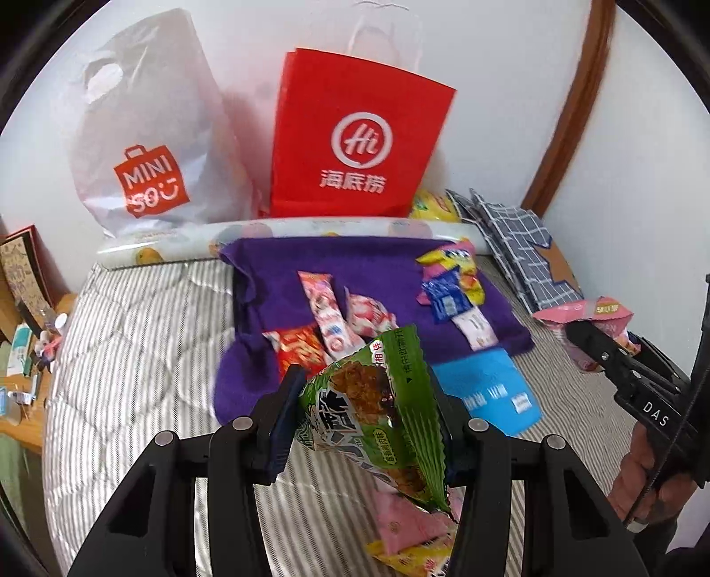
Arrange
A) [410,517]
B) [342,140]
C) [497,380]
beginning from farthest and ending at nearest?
[342,140] > [497,380] > [410,517]

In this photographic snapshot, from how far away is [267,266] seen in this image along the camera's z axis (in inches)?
12.55

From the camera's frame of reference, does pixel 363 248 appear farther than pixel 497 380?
Yes

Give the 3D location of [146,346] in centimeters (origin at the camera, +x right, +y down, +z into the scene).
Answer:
(-21.7, 4.5, 21.1)

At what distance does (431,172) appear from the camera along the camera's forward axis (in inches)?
20.60

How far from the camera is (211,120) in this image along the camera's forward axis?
0.220 metres

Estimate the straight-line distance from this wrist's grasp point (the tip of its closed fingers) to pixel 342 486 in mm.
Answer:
120

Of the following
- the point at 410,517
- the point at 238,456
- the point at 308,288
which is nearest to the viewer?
the point at 238,456

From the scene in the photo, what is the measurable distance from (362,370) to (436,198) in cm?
52.2

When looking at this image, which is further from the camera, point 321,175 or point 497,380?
point 321,175

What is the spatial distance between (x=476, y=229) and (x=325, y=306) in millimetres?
355

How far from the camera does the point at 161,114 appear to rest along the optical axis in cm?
17.3

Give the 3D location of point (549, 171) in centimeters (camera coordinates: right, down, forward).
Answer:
(51.3, -35.6, 54.9)

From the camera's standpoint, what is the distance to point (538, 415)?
0.198 metres

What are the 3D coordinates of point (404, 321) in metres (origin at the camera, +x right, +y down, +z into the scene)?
(0.051, 0.023, 0.316)

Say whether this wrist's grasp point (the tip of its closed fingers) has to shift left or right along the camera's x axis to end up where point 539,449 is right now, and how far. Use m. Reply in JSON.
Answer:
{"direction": "right", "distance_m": 0.055}

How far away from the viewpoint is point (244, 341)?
0.697 ft

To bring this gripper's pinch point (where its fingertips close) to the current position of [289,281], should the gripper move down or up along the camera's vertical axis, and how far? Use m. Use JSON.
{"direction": "up", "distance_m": 0.060}

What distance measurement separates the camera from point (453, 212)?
1.705ft

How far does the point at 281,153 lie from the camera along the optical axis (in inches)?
12.17

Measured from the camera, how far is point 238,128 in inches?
13.23

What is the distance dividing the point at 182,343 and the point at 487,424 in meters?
0.267

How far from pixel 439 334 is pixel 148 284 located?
0.364 meters

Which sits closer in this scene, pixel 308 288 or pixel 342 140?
pixel 308 288

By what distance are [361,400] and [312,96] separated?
1.114ft

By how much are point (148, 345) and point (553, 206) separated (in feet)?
2.967

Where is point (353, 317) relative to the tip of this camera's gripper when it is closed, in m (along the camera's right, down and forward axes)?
(-0.007, -0.020, 0.132)
